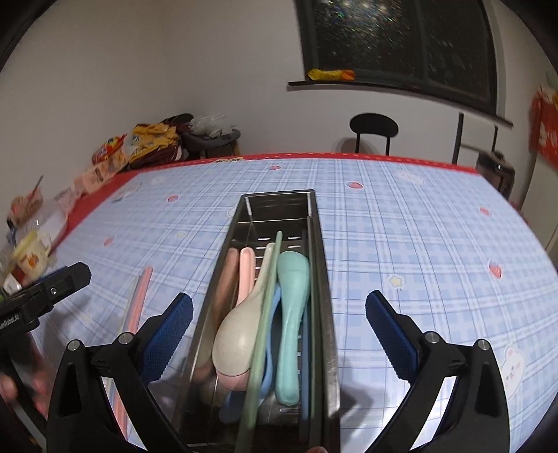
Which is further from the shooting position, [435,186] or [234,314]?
[435,186]

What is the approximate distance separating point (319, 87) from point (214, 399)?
126.9 cm

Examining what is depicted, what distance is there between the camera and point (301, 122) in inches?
43.54

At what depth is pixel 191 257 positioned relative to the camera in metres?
0.26

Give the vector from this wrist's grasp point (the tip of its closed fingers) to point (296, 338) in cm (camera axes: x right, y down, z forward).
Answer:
(1.4, 4.8, 2.6)

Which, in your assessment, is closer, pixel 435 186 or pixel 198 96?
pixel 435 186

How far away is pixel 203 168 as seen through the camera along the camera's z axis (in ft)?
1.70

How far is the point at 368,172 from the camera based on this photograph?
393 millimetres

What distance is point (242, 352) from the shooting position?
131mm

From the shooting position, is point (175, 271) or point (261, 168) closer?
point (175, 271)

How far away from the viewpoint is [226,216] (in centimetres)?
32.3

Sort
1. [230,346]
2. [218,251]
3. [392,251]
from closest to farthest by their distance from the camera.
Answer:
[230,346], [392,251], [218,251]

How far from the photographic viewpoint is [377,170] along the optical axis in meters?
0.40

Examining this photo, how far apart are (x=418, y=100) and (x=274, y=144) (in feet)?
3.01

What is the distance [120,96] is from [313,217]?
46.35 inches

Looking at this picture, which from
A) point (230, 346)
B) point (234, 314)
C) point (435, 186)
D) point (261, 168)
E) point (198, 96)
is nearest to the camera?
point (230, 346)

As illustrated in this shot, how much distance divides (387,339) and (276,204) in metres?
0.23

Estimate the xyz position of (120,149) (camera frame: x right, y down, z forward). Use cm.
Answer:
(-67.4, -35.3, 68.6)

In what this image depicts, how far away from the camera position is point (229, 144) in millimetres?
1140

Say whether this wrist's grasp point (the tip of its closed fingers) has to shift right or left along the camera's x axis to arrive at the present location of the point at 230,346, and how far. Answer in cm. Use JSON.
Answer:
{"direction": "left", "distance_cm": 3.4}

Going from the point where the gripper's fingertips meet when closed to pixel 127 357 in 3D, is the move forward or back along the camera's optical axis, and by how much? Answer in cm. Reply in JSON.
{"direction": "back", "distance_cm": 8.0}

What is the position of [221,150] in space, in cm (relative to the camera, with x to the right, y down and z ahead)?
(-32.7, -48.1, 117.0)

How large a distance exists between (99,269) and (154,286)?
0.14m

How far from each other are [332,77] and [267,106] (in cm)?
40.7

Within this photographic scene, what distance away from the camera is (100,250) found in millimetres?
294

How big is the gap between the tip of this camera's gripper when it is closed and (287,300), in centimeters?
5.0

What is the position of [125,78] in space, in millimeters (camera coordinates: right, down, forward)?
(-798, -803, 689)
